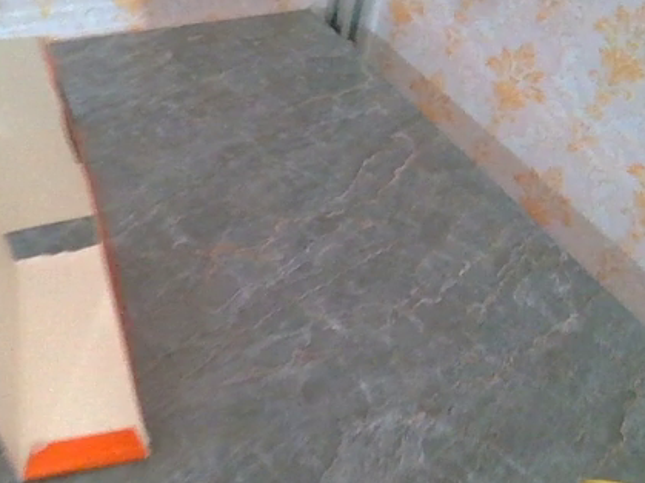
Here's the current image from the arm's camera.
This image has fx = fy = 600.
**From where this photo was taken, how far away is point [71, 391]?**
26.4 centimeters.

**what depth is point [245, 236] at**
35.7 centimeters.

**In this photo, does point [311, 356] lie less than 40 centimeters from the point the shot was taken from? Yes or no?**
Yes.

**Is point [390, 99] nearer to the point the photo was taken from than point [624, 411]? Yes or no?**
No.

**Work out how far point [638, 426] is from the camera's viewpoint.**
30.9 centimeters.

